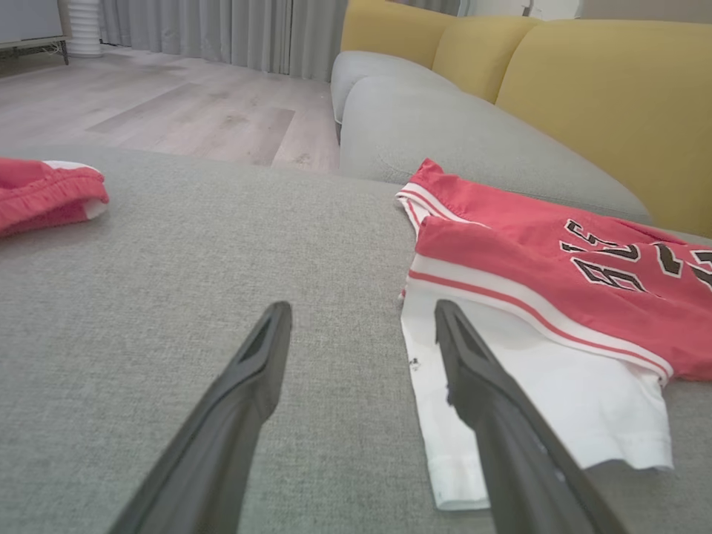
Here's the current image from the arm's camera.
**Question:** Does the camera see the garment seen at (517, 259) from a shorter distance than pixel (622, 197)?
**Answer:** Yes.

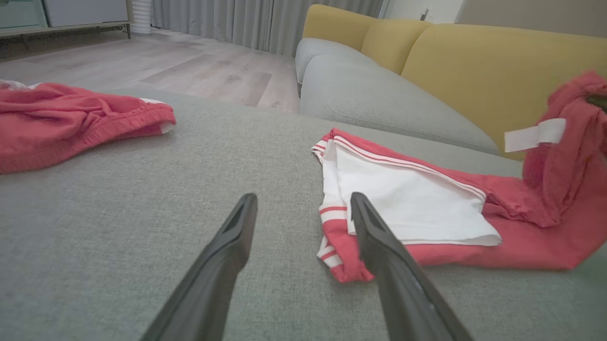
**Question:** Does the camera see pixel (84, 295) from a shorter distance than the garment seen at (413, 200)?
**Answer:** Yes.

